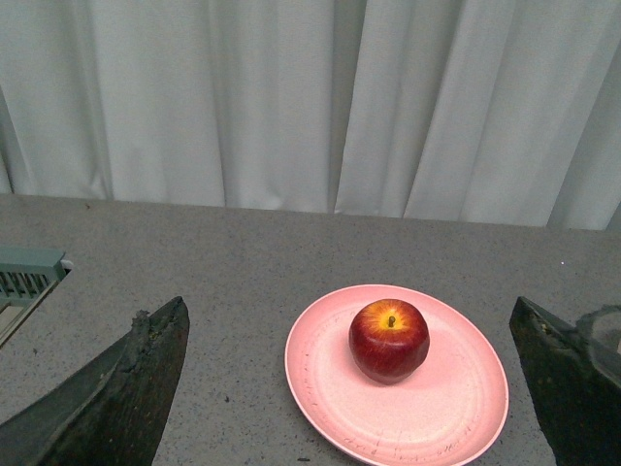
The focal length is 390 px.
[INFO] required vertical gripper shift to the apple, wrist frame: Down 0.20 m
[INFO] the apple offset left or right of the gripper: Right 0.07 m
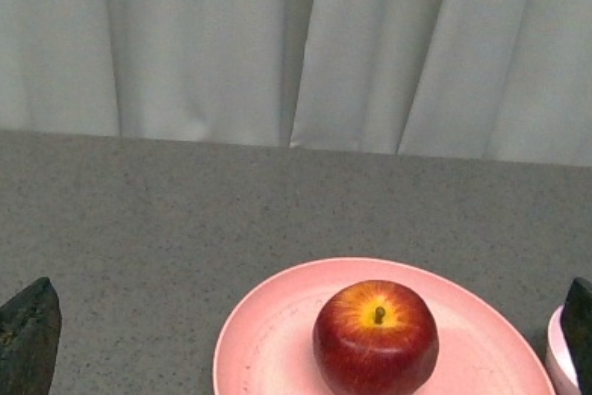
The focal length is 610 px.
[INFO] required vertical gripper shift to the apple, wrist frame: Down 0.20 m
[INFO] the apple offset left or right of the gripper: Right 0.07 m
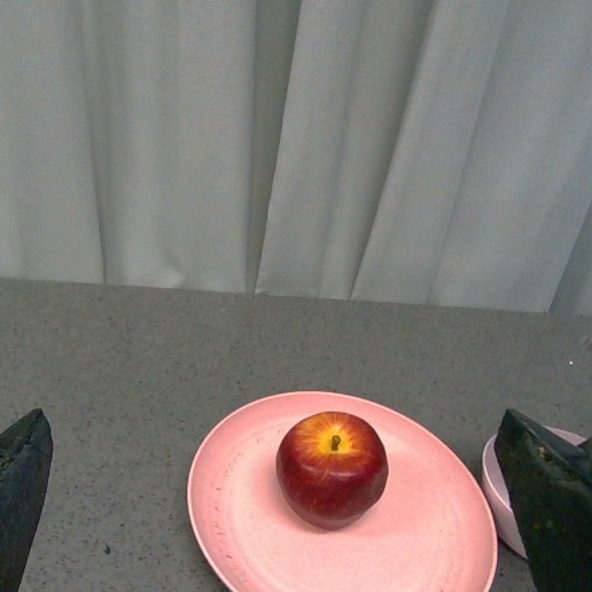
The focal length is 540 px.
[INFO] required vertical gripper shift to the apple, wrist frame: Down 0.20 m
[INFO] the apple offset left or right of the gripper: Right 0.07 m
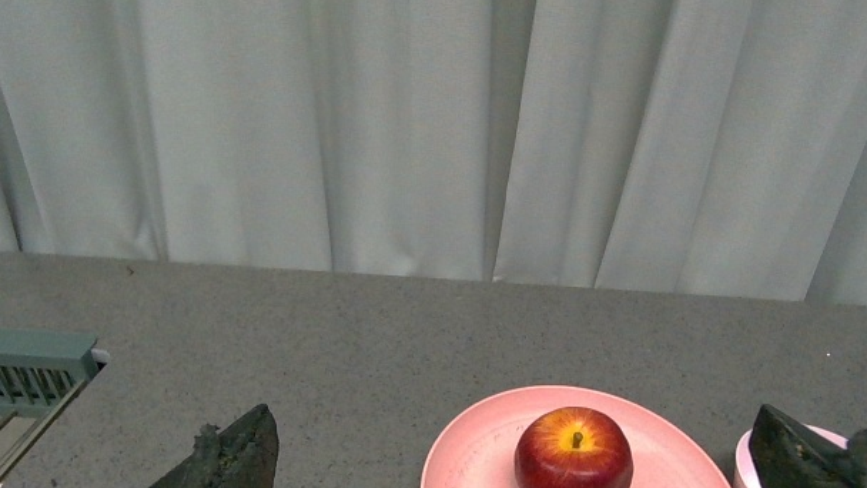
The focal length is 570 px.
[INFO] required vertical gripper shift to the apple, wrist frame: Down 0.20 m
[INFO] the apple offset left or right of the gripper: Right 0.07 m
